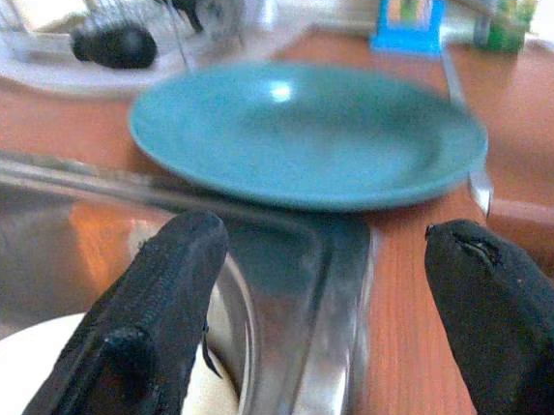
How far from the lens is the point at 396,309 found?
17.4 cm

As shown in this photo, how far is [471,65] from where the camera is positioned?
0.531 metres

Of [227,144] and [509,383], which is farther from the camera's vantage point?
[227,144]

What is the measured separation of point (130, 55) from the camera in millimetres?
359

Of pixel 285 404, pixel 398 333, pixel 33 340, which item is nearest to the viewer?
pixel 285 404

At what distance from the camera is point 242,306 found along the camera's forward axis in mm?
175

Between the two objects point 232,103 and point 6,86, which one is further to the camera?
point 6,86

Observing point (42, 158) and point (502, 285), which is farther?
point (42, 158)

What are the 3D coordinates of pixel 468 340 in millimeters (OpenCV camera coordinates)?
(39, 27, 78)

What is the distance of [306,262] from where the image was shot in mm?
190

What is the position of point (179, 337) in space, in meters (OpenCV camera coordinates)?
(-0.017, 0.023, 0.070)

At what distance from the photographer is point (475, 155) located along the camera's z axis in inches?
8.68

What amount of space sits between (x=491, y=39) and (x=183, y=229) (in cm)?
66.1

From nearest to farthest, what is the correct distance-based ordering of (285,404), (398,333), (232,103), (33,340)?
(285,404) < (398,333) < (33,340) < (232,103)

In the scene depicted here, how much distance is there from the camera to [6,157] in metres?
0.276

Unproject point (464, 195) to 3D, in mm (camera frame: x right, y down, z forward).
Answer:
(121, -7, 248)

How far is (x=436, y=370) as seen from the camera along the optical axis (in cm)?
15.0

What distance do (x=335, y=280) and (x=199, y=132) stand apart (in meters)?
0.160

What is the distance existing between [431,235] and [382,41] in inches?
23.03

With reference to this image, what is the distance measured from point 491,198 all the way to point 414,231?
0.077m

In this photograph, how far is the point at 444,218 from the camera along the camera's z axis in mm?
228

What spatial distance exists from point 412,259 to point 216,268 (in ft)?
0.441

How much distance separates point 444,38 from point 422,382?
644 millimetres
